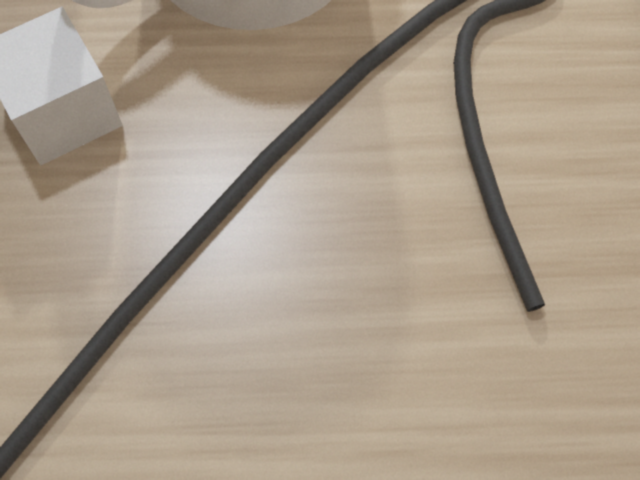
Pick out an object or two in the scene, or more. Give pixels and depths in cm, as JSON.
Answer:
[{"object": "block", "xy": [53, 87], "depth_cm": 26.1}]

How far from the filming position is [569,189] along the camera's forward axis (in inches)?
11.09

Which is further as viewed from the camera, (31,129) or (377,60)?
(377,60)

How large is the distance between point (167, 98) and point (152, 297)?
0.233 feet

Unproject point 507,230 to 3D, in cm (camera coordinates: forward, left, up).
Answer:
(27.0, -5.8, 0.3)

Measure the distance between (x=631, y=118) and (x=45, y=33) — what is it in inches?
7.48

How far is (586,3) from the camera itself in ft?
1.014

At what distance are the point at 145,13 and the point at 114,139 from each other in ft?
0.165

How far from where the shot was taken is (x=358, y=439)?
0.826ft

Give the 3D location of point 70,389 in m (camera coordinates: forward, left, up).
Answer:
(0.252, 0.072, -0.043)

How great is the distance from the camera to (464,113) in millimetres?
286

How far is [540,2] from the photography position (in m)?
0.306

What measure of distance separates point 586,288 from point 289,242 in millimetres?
92

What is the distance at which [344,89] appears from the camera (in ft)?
0.950

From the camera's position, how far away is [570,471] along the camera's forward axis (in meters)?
0.249

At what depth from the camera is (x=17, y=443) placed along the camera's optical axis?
245 millimetres

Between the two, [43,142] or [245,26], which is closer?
[43,142]

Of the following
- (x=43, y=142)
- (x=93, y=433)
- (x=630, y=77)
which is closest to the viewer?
(x=93, y=433)
